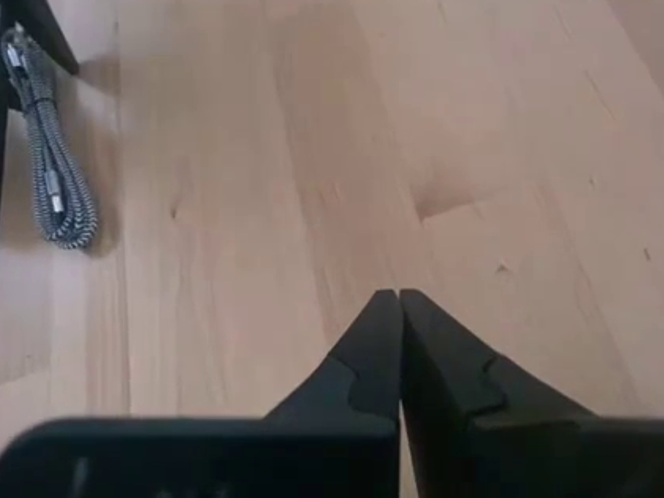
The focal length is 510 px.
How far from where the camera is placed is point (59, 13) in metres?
0.339

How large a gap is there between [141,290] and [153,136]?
8.3cm

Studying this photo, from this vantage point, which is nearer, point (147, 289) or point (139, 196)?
point (147, 289)

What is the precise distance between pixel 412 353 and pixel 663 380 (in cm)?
10.9

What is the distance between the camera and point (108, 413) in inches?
8.69

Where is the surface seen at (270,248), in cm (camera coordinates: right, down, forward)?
(-2.6, 0.0, 21.5)

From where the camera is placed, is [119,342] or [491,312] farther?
[119,342]

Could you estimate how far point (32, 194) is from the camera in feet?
0.945

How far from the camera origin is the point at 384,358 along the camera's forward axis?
7.2cm

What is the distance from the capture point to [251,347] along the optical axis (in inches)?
8.02

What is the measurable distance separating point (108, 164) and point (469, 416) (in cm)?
25.8

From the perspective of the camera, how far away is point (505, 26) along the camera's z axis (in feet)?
0.671

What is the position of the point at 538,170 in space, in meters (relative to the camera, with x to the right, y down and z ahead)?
(0.075, -0.028, 0.181)

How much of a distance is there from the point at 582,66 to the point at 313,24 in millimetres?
127

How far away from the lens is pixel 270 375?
197 mm

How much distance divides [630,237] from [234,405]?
0.503ft

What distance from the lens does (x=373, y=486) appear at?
3.5 centimetres

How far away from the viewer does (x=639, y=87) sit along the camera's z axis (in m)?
0.176

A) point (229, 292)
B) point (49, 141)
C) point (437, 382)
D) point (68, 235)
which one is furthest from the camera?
point (49, 141)

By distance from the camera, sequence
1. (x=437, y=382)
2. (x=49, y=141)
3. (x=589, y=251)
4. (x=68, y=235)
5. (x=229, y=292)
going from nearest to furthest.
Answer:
(x=437, y=382), (x=589, y=251), (x=229, y=292), (x=68, y=235), (x=49, y=141)

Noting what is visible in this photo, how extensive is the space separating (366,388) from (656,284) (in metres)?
0.134

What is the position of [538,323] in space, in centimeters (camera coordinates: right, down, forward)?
(6.8, 2.4, 16.6)
